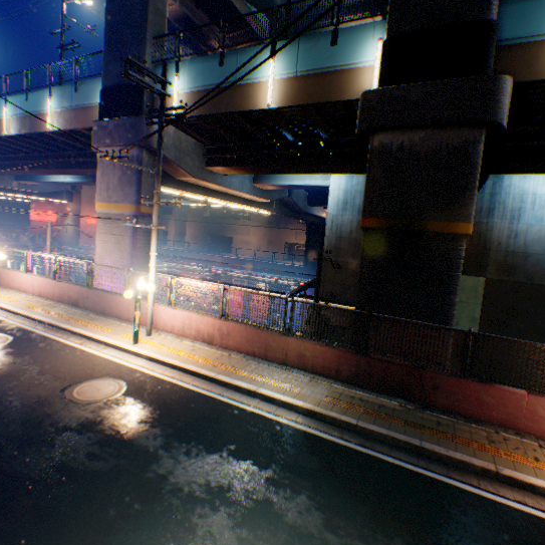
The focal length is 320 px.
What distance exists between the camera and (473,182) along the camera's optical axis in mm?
9315

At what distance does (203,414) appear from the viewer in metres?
7.90

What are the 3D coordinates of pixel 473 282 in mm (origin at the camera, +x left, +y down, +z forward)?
(-11060, 520, 17592)

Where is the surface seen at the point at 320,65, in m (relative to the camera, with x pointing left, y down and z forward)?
(-1.80, -7.75, 11.73)

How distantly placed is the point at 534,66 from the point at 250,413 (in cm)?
1247

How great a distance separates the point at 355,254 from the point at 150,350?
1385 cm

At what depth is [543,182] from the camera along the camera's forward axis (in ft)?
52.2

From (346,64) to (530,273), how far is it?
14.0 m

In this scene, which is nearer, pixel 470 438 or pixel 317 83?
pixel 470 438

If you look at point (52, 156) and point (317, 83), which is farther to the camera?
point (52, 156)

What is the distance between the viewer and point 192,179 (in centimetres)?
1811

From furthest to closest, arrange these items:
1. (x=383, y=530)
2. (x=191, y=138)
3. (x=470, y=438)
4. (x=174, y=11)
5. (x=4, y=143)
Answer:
1. (x=174, y=11)
2. (x=4, y=143)
3. (x=191, y=138)
4. (x=470, y=438)
5. (x=383, y=530)

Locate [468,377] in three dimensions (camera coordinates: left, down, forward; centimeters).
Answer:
(-504, 270, 832)

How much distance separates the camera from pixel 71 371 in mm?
9460

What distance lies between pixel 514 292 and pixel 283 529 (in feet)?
57.2

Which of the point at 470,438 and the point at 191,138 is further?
the point at 191,138

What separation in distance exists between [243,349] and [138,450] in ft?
16.9

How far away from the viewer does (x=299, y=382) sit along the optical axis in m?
9.53

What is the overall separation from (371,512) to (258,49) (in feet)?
49.8

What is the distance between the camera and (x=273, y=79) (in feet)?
41.4

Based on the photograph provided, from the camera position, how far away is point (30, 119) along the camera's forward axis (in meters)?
20.3

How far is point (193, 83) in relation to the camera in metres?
14.4

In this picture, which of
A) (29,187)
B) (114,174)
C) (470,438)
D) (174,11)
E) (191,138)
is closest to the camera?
(470,438)
